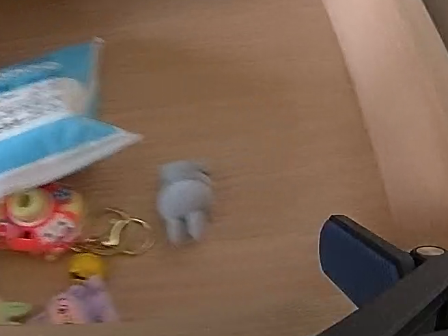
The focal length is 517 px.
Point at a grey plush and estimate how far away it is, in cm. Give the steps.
Position in the image: (184, 195)
Edges: (184, 160), (184, 242)
Size in pixels = 242 - 160 = 82 px
Actual size: about 5.6 cm
Depth = focal length * actual size / size in pixels = 517 * 5.6 / 82 = 35.3 cm
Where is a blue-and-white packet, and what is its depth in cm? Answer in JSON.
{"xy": [36, 130], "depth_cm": 34.3}
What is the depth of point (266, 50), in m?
0.42
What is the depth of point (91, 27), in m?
0.46
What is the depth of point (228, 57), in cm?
42.0
